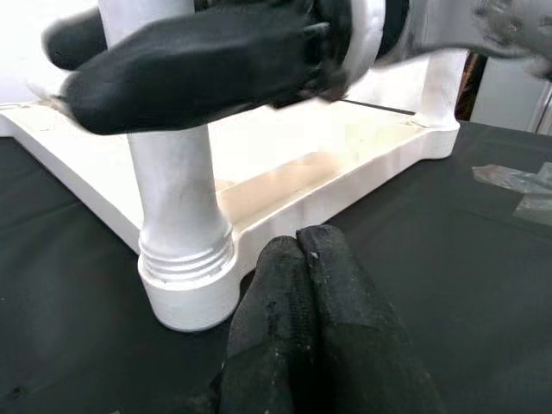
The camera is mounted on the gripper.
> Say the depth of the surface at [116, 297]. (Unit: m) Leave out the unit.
0.221
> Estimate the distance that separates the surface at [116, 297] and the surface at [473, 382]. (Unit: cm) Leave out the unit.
20.3
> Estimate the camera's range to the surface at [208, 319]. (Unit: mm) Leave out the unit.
189
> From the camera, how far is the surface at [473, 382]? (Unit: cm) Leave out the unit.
16.9
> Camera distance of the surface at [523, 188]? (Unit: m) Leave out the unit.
0.336
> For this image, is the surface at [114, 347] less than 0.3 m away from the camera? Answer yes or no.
Yes
